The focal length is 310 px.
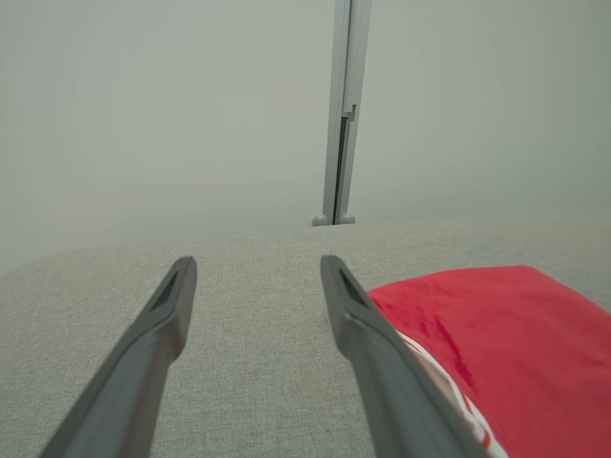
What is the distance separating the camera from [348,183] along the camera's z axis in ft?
2.697

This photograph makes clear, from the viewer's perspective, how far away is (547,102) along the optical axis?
0.816 meters

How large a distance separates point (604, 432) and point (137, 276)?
415 mm

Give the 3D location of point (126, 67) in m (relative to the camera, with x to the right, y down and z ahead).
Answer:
(-0.369, -0.338, 0.611)

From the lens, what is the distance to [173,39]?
61.0 cm

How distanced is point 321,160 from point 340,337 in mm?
726

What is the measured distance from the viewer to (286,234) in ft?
1.518

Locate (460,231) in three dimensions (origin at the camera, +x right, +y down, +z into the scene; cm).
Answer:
(22.4, 0.4, 47.6)

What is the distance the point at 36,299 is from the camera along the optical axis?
12.18 inches

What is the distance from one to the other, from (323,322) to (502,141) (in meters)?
0.796

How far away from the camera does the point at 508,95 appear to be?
792 mm

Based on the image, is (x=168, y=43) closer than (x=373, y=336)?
No

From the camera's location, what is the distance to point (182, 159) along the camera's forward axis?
2.336 feet

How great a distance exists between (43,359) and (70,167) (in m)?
0.600

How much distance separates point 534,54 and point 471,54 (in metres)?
0.157

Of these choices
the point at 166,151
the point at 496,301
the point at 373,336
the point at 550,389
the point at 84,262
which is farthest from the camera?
the point at 166,151

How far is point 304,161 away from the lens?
0.774m

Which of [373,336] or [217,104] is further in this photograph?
[217,104]

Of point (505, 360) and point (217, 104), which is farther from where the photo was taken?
point (217, 104)

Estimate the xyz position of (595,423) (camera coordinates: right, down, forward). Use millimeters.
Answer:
(172, 115, 187)

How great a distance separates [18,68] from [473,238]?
89.5 centimetres

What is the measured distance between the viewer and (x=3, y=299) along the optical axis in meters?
0.315

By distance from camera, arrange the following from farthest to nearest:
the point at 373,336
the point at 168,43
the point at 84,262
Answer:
the point at 168,43 > the point at 84,262 > the point at 373,336
